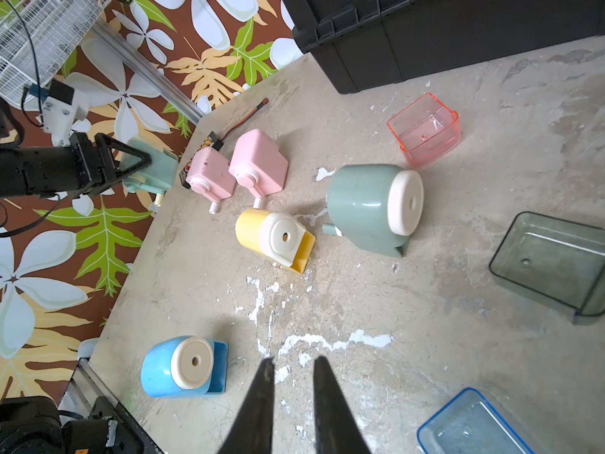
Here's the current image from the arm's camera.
Of the two, the surface at (253, 304) and the surface at (22, 336), which is closest to the camera? The surface at (253, 304).
Camera-to-surface at (181, 27) range? Answer in centimetres. About 62.3 centimeters.
Figure out whether the surface at (74, 27) or the surface at (275, 221) is nearer the camera. The surface at (275, 221).
Guess how far the surface at (180, 386) is from the lens. Answer in centimetres. About 26.0 centimeters.
What's the depth of the surface at (74, 389) in this frame? Answer in centimetres. About 55.1 centimeters.
How far is the surface at (74, 389) from the surface at (74, 27)? Answer in centimetres. About 72.2 centimeters.
